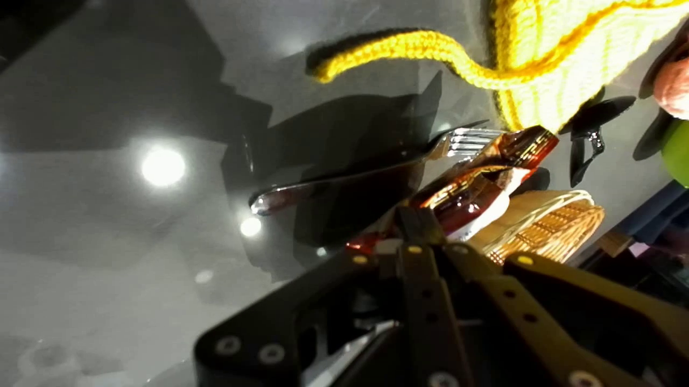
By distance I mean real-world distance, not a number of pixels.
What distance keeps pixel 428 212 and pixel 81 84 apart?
0.141 meters

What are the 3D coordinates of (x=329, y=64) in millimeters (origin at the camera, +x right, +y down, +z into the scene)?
(-8, -62, 189)

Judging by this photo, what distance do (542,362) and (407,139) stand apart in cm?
21.2

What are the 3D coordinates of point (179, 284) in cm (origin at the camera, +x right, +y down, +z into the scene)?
(-10.7, 5.9, 25.4)

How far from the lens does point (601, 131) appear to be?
453 millimetres

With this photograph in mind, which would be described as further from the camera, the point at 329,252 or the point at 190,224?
the point at 329,252

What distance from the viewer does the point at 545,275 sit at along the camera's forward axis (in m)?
0.113

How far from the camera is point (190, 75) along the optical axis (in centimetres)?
16.7

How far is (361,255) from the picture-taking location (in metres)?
0.120

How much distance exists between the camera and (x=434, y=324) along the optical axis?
0.086m

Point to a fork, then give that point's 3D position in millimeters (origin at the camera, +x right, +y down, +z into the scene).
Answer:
[470,142], at (98, -40, 308)

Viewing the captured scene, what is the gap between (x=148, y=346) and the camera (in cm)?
28.2

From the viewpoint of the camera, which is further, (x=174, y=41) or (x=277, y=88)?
(x=277, y=88)

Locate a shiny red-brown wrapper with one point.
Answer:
[469,202]

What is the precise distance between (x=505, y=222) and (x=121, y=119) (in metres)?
0.341

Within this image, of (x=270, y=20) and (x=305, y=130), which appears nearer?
(x=270, y=20)

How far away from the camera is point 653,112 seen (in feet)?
1.631

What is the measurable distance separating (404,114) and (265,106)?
0.098 metres

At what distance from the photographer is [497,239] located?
37.1cm
